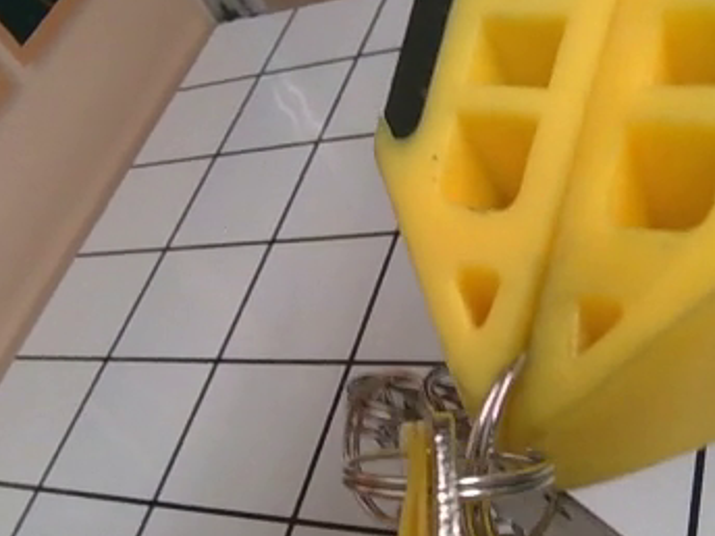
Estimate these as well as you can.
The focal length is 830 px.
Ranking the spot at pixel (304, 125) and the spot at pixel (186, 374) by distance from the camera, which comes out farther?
the spot at pixel (304, 125)

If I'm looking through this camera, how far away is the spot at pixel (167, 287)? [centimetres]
~60.5 cm

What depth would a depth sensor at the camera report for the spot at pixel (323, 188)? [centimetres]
~60.1 cm

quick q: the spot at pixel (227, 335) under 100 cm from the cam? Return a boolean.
true

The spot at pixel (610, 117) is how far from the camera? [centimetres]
~7.9 cm

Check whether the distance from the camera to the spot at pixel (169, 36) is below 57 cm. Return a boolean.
false

